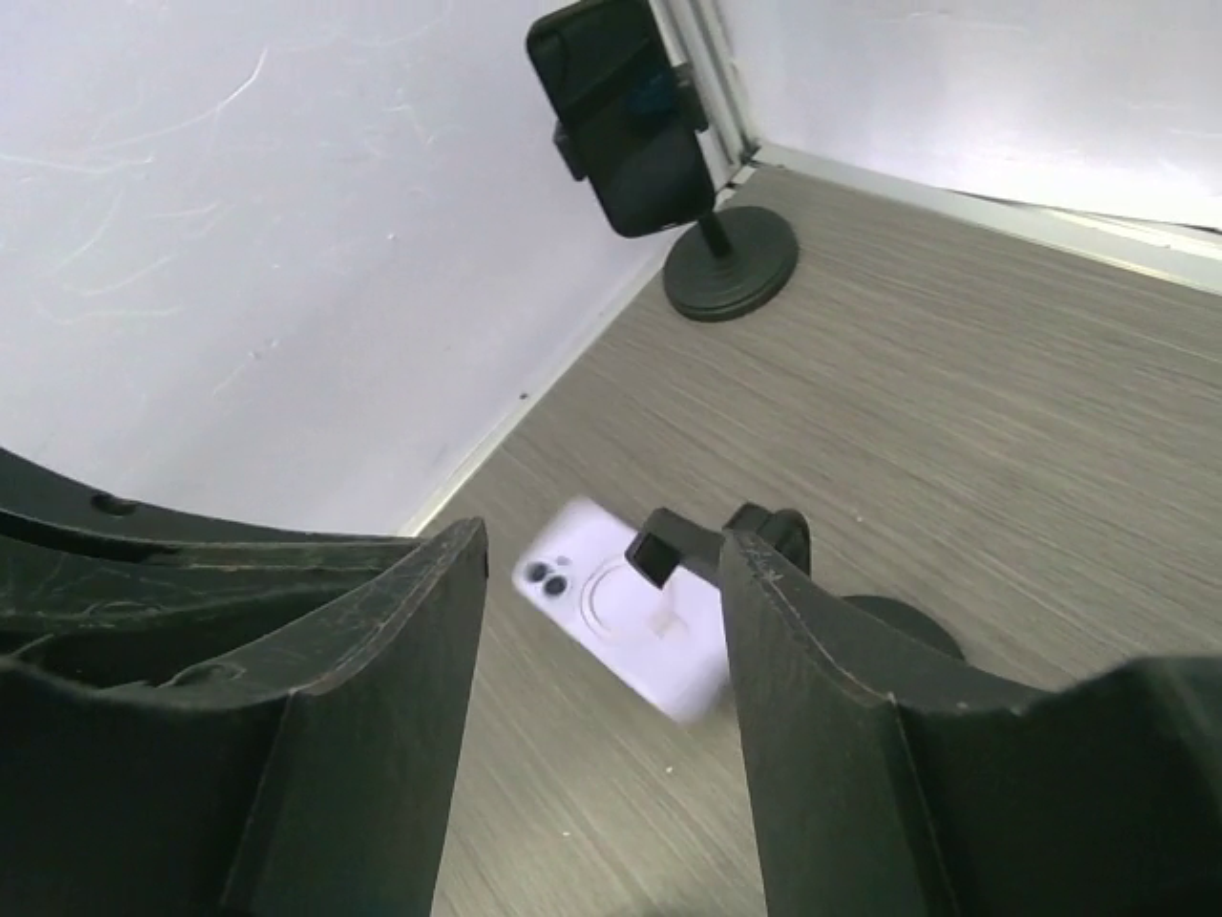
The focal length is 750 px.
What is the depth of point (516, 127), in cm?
58.0
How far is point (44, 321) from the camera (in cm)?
45.4
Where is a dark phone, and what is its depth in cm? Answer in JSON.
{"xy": [604, 67], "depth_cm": 42.1}
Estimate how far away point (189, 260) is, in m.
0.485
